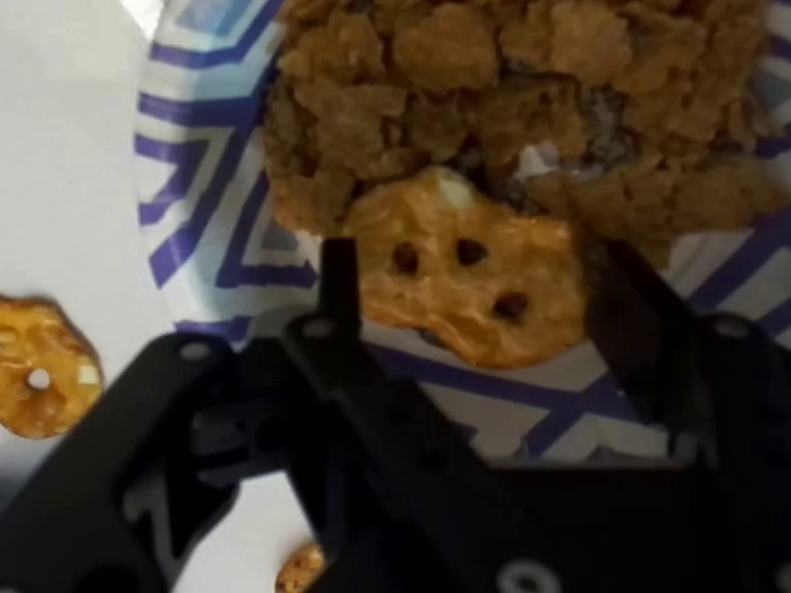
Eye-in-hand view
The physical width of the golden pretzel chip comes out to 3.4 cm.
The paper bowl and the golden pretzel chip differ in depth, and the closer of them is the paper bowl.
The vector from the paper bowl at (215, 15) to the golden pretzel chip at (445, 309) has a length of 7.8 cm.
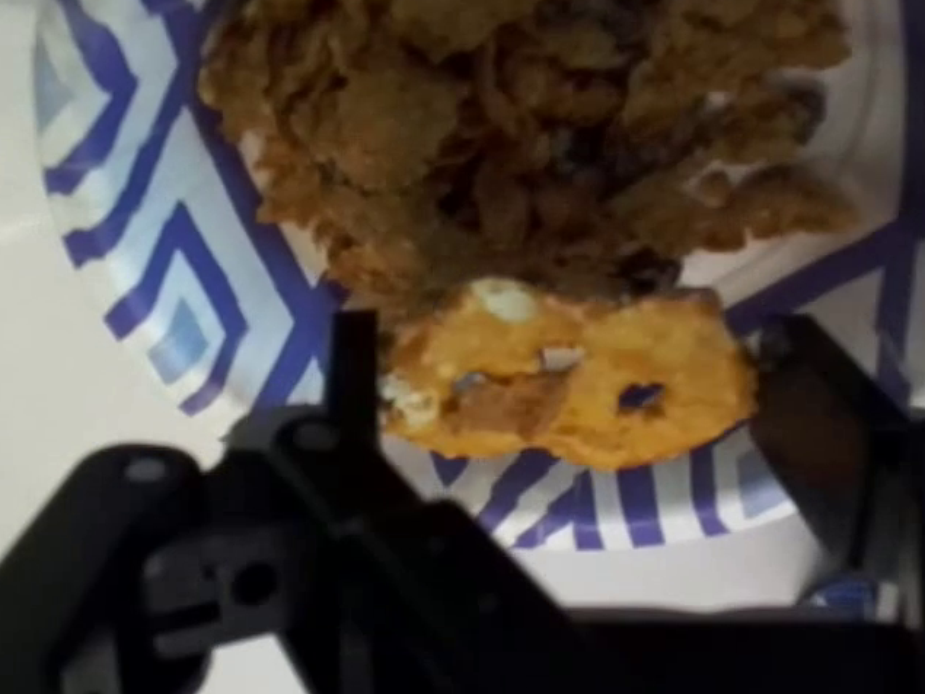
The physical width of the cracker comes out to 3.1 cm.
